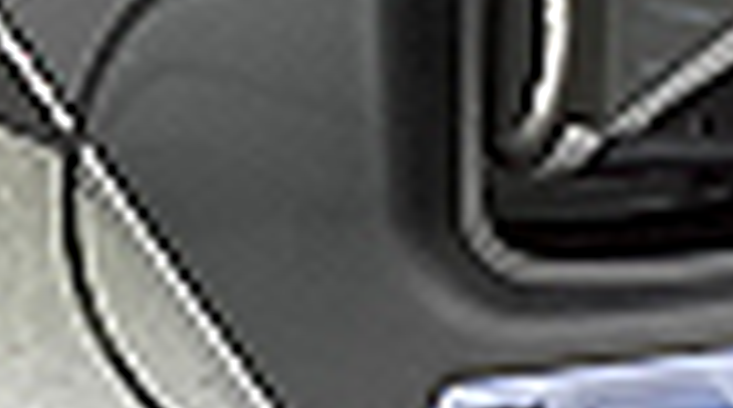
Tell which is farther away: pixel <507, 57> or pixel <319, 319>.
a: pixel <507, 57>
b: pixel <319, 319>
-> b
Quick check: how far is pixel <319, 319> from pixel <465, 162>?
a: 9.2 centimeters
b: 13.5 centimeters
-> a
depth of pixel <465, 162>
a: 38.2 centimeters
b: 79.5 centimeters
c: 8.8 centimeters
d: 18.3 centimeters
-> a
